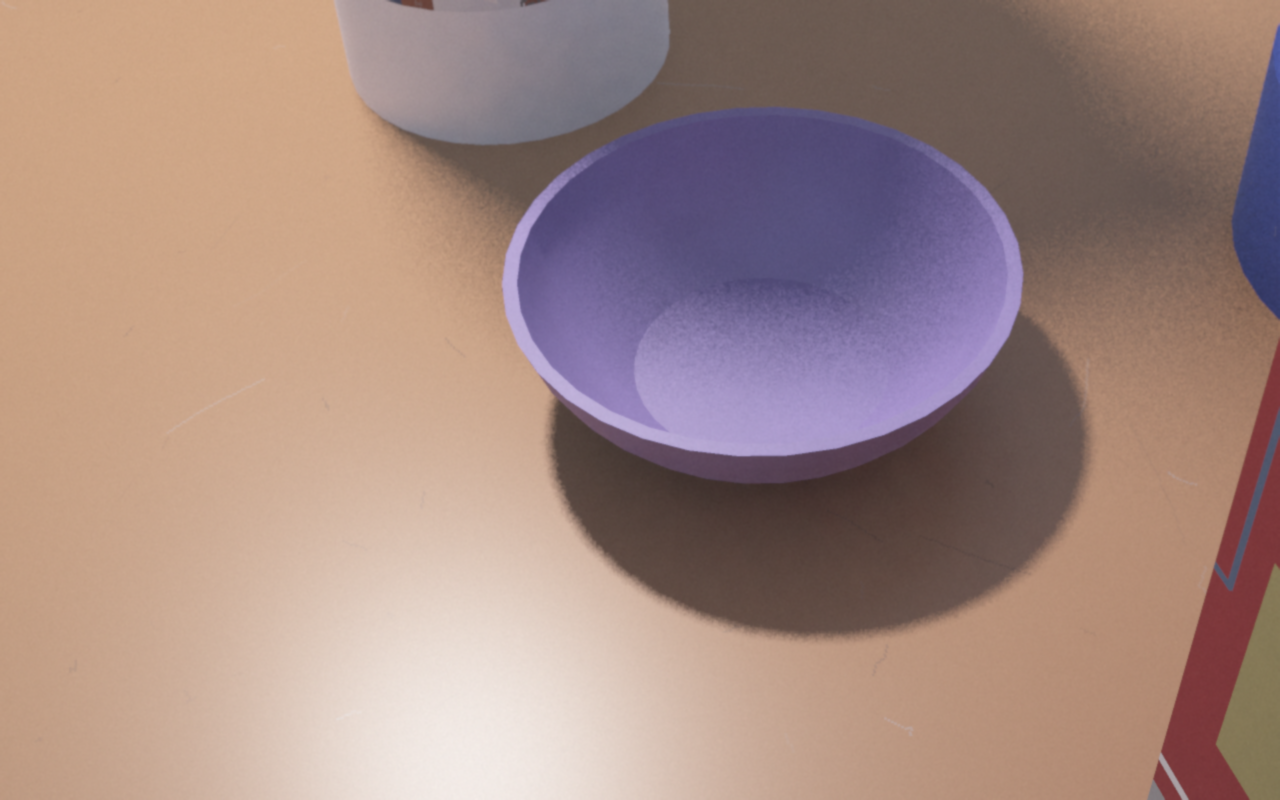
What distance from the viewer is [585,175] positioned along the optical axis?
15.08 inches

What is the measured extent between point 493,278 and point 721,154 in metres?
0.061

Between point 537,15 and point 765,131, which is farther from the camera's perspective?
point 537,15

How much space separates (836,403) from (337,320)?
0.389ft

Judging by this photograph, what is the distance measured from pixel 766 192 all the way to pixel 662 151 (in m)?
0.026

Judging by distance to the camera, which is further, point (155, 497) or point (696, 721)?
point (155, 497)

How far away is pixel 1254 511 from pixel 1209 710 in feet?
0.121

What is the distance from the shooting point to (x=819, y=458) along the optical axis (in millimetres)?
324

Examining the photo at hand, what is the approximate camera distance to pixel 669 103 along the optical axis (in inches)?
17.81

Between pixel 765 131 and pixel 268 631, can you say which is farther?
pixel 765 131

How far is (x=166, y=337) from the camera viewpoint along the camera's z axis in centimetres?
40.2

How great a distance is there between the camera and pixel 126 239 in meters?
0.427

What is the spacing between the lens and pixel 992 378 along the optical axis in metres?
0.377

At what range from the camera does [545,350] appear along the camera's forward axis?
35.6 centimetres

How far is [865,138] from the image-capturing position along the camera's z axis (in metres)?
0.387

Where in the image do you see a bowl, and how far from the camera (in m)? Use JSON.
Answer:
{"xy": [762, 291], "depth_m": 0.394}

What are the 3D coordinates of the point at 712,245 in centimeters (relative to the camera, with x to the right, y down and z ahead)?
(1.7, -3.6, 39.9)

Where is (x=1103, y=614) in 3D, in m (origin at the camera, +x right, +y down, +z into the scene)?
(0.089, 0.041, 0.332)
